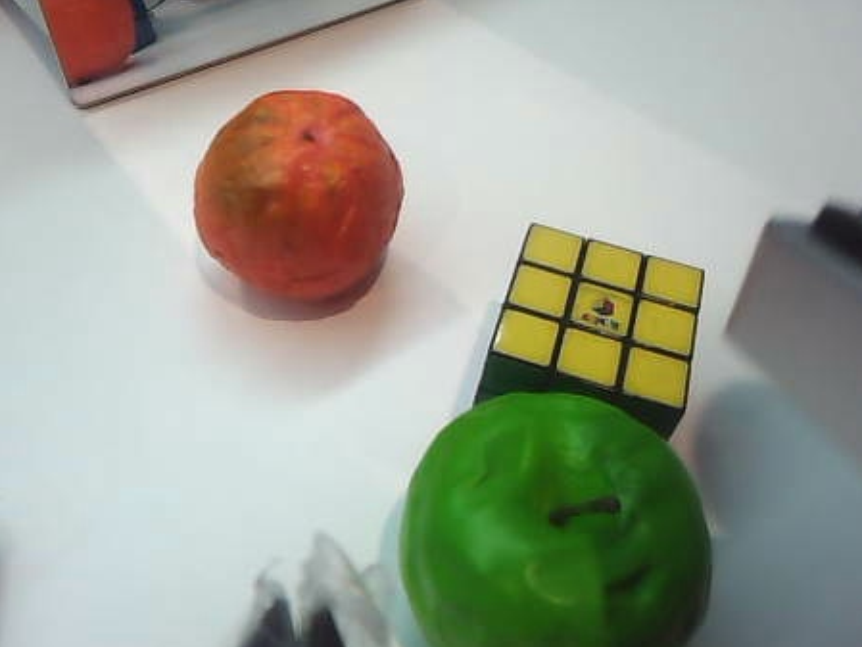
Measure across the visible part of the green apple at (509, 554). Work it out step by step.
True span ~ 7.6 cm
Edge pixels: (400, 554), (711, 554)
Span in pixels = 711 - 400 = 311 px
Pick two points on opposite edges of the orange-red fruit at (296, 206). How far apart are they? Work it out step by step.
True span ~ 7.3 cm
Edge pixels: (226, 273), (379, 129)
Span in pixels = sqrt((379 - 226)**2 + (273 - 129)**2) = 210 px
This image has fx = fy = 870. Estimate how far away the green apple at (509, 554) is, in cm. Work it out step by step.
Depth = focal length * true span / span in pixels = 870 * 7.6 / 311 = 21.3 cm
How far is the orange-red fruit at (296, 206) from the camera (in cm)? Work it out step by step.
Depth = focal length * true span / span in pixels = 870 * 7.3 / 210 = 30.2 cm
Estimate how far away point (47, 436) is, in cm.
28.9
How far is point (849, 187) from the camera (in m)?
0.39
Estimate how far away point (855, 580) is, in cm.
27.4
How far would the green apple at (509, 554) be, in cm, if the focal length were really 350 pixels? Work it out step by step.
Depth = focal length * true span / span in pixels = 350 * 7.6 / 311 = 8.6 cm
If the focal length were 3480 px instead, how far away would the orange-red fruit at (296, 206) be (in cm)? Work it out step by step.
Depth = focal length * true span / span in pixels = 3480 * 7.3 / 210 = 121.0 cm
